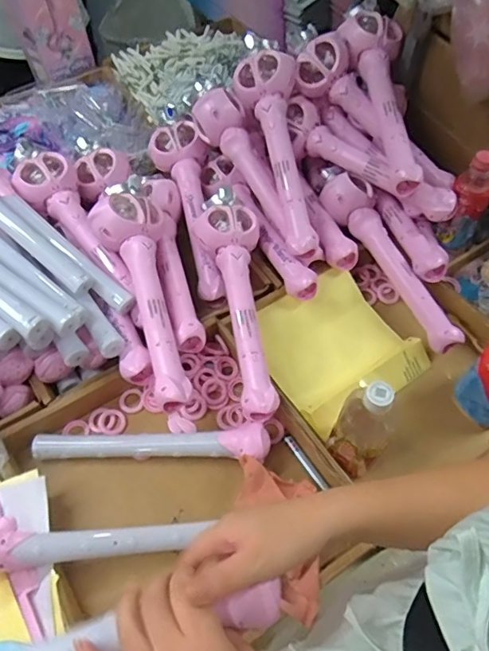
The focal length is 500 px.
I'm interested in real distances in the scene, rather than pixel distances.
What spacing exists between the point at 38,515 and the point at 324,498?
383mm

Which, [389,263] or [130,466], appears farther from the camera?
[389,263]

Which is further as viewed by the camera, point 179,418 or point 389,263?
point 389,263

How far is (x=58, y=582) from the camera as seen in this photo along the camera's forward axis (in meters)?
0.56

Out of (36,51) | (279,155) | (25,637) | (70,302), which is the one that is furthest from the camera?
(36,51)

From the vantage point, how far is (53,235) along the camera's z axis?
73.0 cm

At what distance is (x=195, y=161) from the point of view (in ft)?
2.87

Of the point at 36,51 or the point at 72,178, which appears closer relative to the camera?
the point at 72,178

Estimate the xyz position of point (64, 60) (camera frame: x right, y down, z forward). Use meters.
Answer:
(-0.372, -0.549, 1.043)

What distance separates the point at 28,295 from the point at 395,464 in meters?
0.54

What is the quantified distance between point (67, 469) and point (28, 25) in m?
0.86

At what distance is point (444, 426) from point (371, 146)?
469 millimetres

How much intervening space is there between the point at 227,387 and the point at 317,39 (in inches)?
22.31

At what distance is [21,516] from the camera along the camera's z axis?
0.60 metres

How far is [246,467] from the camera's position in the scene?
63.2 cm

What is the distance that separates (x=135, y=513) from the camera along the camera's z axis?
2.091 feet

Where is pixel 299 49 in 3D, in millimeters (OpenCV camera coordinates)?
(90, -446, 813)

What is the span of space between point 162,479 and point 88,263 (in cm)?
32.1

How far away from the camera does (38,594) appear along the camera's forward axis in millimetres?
560

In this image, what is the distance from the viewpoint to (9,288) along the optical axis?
63.2 cm

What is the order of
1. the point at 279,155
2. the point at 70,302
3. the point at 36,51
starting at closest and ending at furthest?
the point at 70,302
the point at 279,155
the point at 36,51

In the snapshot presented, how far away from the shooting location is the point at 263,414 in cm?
64.5

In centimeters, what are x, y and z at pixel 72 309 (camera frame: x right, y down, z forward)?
(-22.3, -2.0, 65.0)
